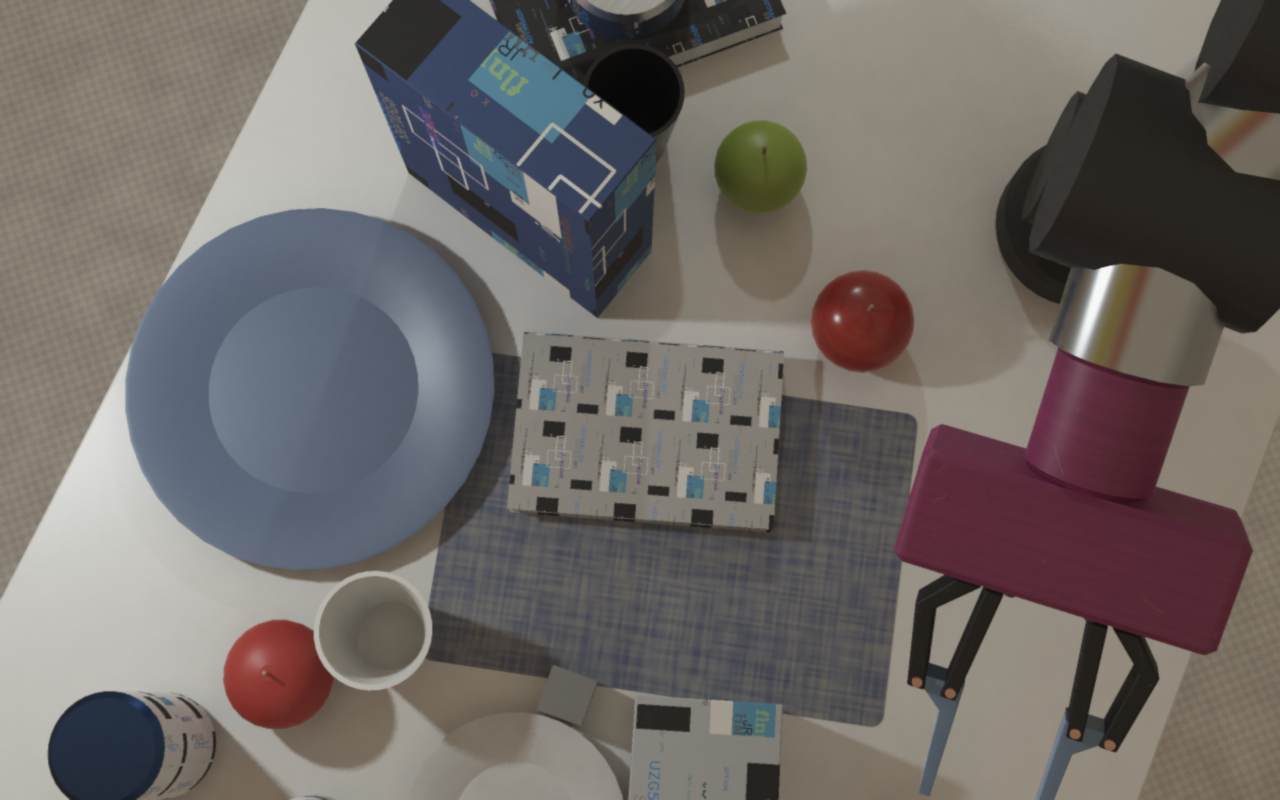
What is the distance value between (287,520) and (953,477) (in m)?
0.519

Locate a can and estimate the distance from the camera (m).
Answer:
(131, 746), 0.893 m

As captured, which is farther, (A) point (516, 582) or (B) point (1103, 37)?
(B) point (1103, 37)

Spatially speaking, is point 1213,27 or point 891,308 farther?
point 891,308

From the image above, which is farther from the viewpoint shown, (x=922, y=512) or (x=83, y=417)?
(x=83, y=417)

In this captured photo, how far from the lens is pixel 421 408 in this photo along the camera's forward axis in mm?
1049

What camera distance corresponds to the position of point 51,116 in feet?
6.843

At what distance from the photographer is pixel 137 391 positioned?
1.039m

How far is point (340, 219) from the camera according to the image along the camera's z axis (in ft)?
3.482

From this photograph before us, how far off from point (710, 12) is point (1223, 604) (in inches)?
23.33

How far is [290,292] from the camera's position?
1064 mm

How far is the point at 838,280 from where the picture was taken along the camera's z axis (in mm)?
1024

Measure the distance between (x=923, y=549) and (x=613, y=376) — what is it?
40.4 cm

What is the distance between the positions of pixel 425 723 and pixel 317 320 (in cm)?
27.5

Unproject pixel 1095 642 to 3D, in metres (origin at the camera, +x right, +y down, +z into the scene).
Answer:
(0.193, 0.103, 0.672)

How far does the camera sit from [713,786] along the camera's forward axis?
36.69 inches

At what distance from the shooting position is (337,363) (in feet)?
3.462

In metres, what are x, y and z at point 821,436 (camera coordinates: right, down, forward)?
(0.120, 0.024, 1.052)
